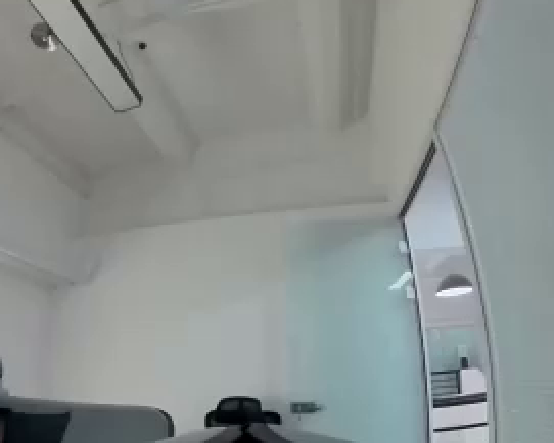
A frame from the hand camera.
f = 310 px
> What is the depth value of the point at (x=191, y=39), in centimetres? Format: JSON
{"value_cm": 212.1}
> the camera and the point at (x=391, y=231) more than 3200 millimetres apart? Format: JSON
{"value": false}
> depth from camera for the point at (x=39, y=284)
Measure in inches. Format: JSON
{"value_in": 93.5}
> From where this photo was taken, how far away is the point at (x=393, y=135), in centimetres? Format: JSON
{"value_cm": 217.2}
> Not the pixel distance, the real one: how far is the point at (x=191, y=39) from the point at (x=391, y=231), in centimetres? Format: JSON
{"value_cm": 203.3}
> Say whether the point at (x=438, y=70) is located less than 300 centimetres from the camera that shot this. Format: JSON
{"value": true}
